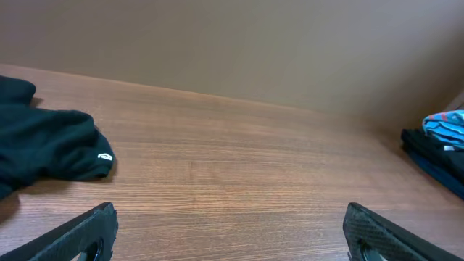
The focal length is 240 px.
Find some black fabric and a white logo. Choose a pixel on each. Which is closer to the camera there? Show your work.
Black fabric: pixel (425, 146), depth ≈ 58.6 cm
White logo: pixel (102, 156), depth ≈ 31.0 cm
Comparison: 31.0 < 58.6
Closer to the camera: white logo
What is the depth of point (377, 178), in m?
0.489
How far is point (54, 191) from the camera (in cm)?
26.8
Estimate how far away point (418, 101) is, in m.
0.824
